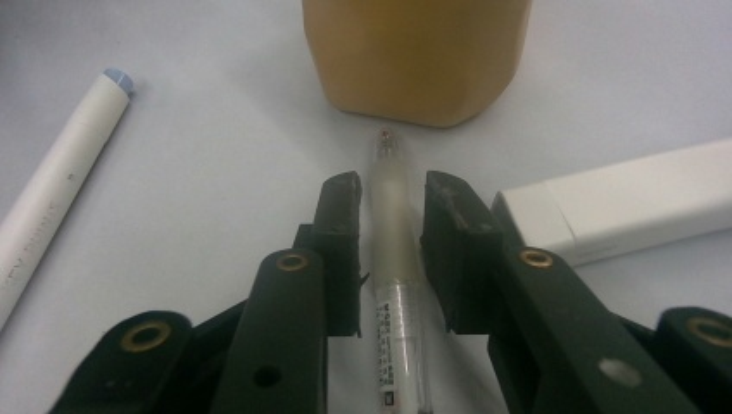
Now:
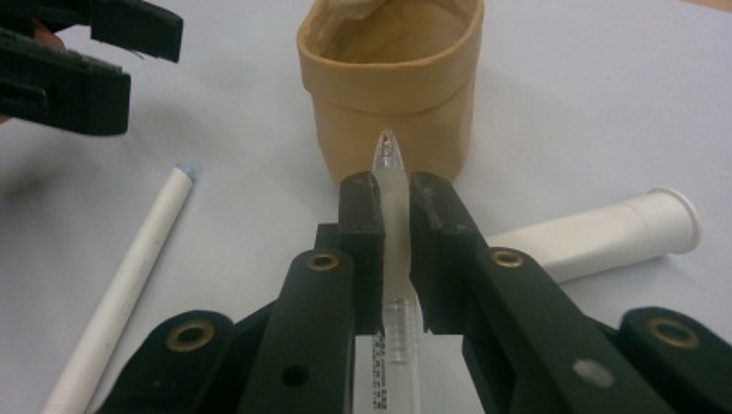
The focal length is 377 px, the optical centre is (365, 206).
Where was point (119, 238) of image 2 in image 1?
[23, 171]
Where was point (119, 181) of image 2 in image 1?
[28, 94]
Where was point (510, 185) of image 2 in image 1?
[571, 113]
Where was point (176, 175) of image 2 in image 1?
[104, 85]
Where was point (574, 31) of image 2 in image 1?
out of view
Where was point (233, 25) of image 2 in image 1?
out of view
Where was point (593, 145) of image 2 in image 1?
[682, 63]
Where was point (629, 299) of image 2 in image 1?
out of view
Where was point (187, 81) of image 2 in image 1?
out of view
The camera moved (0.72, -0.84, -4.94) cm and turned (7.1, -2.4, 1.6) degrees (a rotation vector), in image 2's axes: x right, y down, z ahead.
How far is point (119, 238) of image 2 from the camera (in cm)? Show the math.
Same point in image 1: (23, 171)
Lens distortion: small
Corrected for the turn = (23, 171) rotated by (-7.1, 2.4, -1.6) degrees = (51, 227)
Disparity in x = 51 - 119 = -68 px
Pixels from centre = 51 - 365 = -314 px
Depth = (focal length * move right - pixels from centre * move ahead) / disparity = (377 * 0.72 - (-314) * (-4.94)) / (-68) = (271.44 - 1551.16) / (-68) = -1279.72 / (-68) = 18.8 cm
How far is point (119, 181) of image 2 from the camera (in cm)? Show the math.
Same point in image 1: (28, 94)
Lens distortion: small
Corrected for the turn = (28, 94) rotated by (-7.1, 2.4, -1.6) degrees = (61, 155)
Disparity in x = 61 - 119 = -58 px
Pixels from centre = 61 - 365 = -304 px
Depth = (focal length * move right - pixels from centre * move ahead) / disparity = (377 * 0.72 - (-304) * (-4.94)) / (-58) = (271.44 - 1501.76) / (-58) = -1230.32 / (-58) = 21.2 cm
